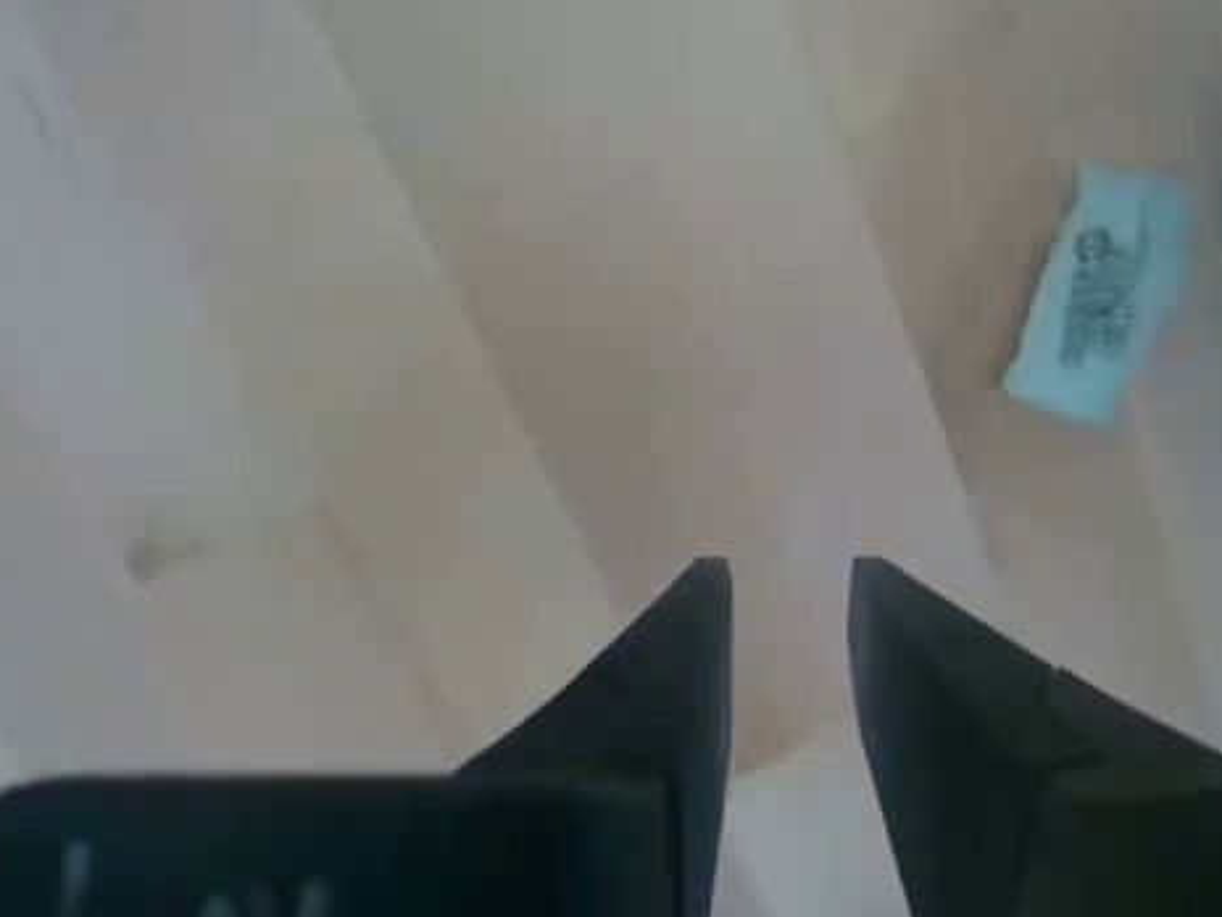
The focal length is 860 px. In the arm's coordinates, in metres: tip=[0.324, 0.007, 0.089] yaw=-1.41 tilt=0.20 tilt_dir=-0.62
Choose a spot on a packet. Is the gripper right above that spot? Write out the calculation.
Packet: pixel (1091, 296)
Where the gripper would land: (676, 456)
Offset right in the image ≈ 0.101 m
Offset up in the image ≈ 0.037 m
Image right, in the arm's axes = (cos(yaw), sin(yaw)) = (cos(-1.41), sin(-1.41)) = (0.160, -0.987)
Image up, in the arm's axes = (-sin(yaw), cos(yaw)) = (0.987, 0.160)
Move = offset right × image right + offset up × image up = 0.101 × (0.160, -0.987) + 0.037 × (0.987, 0.160) = (0.053, -0.094) m
Target = tip + move = (0.324, 0.007) + (0.053, -0.094) = (0.377, -0.087) m
Distance to move = √(0.053² + (-0.094)²) = 0.108 m
Lined up (within 0.02 m)? 0.108 ≥ 0.02, so no
